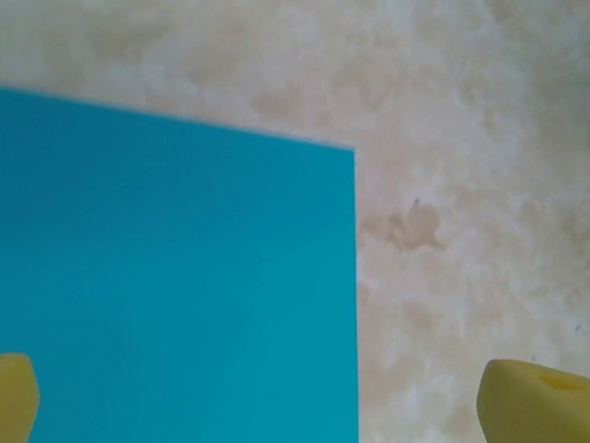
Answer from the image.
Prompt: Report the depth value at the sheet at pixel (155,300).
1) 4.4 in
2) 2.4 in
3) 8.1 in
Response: 3)

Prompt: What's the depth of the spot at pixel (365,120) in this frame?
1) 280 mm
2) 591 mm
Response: 1)

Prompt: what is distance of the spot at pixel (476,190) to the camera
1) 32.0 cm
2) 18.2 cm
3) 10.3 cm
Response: 1)

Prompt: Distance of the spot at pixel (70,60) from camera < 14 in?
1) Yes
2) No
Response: 1)

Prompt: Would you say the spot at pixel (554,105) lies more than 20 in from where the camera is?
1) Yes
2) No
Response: 2)

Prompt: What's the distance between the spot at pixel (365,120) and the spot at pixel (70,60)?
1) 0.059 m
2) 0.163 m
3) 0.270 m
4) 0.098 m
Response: 2)

